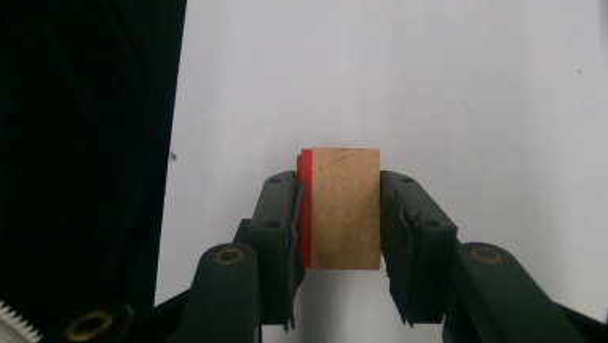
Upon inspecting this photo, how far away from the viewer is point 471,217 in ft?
0.414

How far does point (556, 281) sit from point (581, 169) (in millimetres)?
43

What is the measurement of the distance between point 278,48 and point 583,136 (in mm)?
122

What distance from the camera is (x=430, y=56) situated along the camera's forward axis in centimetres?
13.6

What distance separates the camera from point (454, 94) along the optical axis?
0.133 metres

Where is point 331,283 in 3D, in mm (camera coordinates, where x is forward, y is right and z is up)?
(124, 10, -40)

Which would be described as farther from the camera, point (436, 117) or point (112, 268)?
point (112, 268)

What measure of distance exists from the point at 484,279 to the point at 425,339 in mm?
74

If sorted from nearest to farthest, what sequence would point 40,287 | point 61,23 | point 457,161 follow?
point 457,161, point 40,287, point 61,23

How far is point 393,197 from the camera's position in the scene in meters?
0.081

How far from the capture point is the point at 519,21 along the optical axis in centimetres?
13.7

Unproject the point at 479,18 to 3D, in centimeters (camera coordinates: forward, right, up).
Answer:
(13.8, 7.0, 6.1)

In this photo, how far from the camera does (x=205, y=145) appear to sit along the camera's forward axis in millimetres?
132

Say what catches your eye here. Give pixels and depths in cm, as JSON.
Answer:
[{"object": "small block", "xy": [342, 208], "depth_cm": 8.5}]

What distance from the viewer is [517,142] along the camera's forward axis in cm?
13.0

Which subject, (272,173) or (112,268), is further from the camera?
(112,268)

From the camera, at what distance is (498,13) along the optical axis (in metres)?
0.138

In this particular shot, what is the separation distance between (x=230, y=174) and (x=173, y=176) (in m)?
0.022
